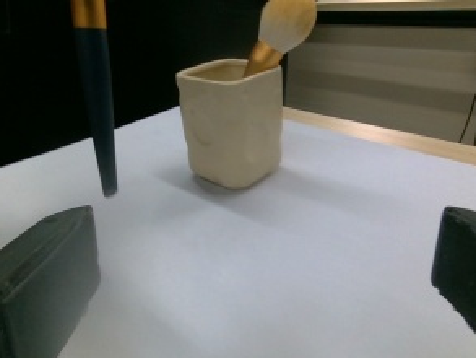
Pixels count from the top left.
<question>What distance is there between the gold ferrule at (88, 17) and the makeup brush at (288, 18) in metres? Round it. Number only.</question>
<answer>0.18</answer>
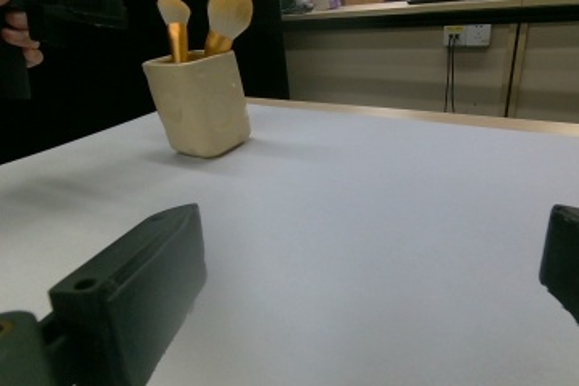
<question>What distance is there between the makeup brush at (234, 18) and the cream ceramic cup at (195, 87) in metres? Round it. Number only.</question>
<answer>0.08</answer>
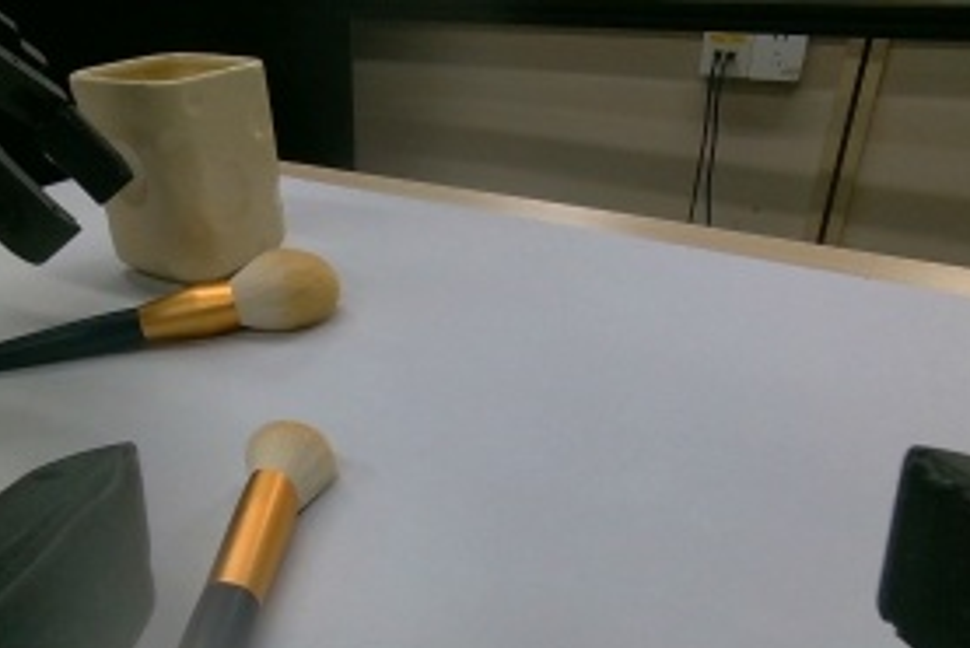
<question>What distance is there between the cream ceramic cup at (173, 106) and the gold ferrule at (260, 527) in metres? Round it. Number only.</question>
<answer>0.25</answer>
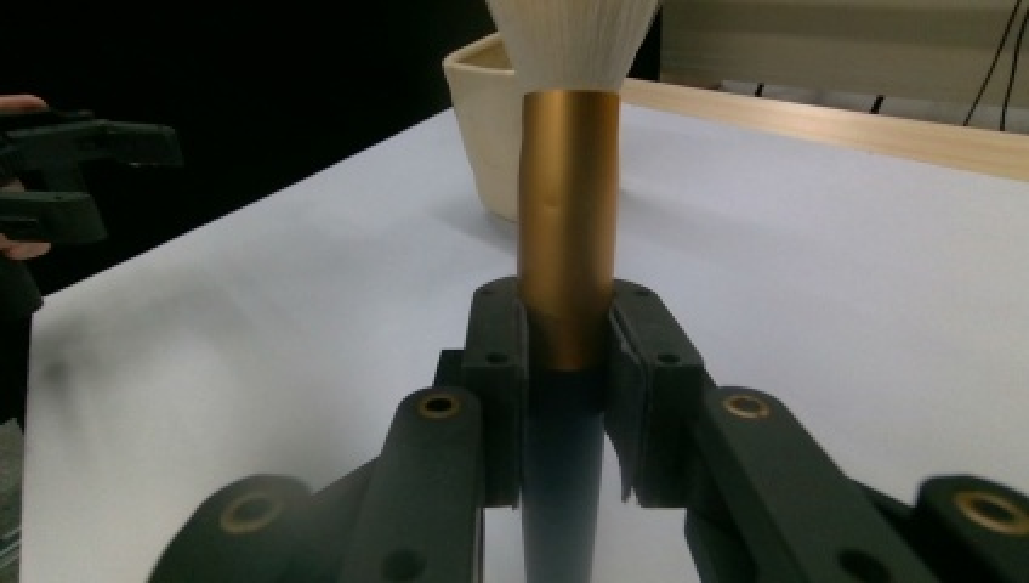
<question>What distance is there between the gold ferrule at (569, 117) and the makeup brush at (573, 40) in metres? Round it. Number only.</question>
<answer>0.01</answer>
